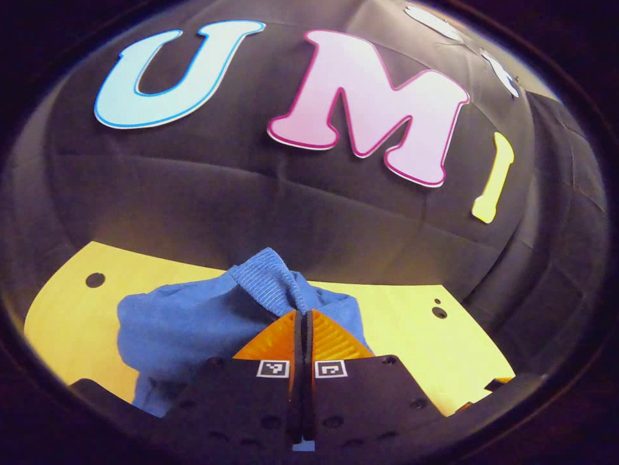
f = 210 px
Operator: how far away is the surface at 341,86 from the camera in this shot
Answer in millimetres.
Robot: 226
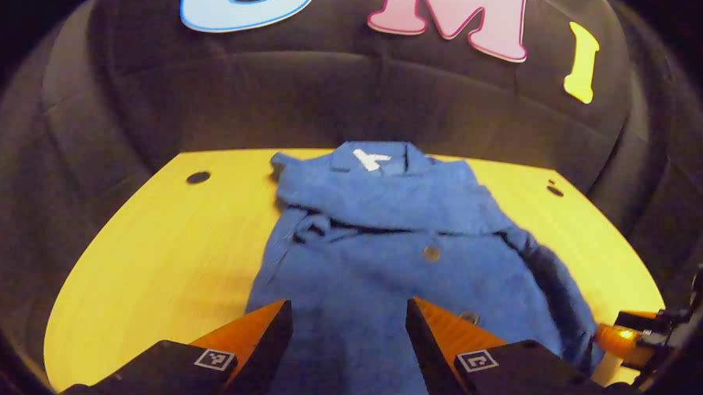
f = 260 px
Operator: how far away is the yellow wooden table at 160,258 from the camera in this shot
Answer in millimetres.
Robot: 257
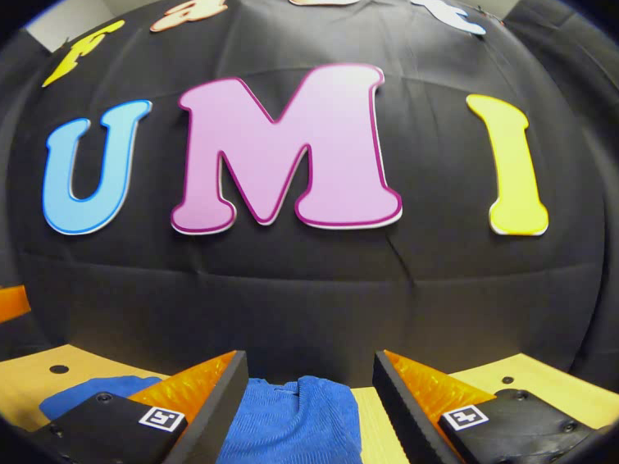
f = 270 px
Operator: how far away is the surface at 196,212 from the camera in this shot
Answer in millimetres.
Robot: 371
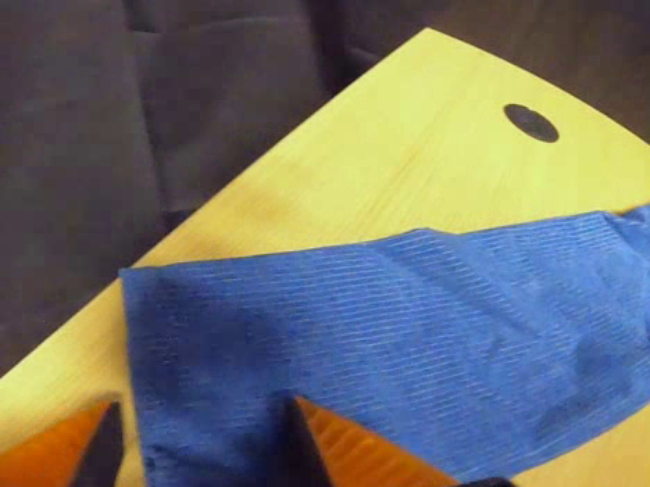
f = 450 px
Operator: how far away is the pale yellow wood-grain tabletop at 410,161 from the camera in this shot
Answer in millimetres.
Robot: 265
